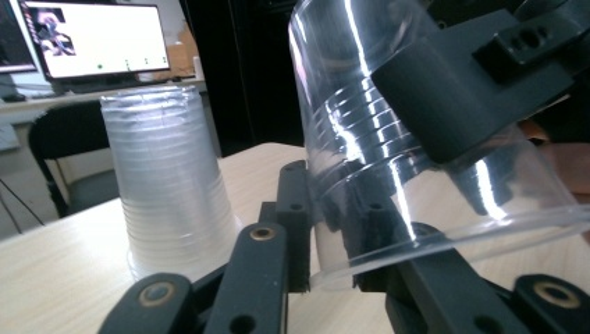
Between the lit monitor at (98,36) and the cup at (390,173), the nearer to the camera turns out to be the cup.
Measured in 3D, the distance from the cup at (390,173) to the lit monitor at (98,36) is 1721 millimetres.
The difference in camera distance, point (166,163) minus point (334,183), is 69 millimetres.
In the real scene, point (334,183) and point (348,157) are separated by 8 millimetres, point to point.
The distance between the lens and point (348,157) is 82 millimetres.
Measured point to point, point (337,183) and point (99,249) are 376 millimetres apart.
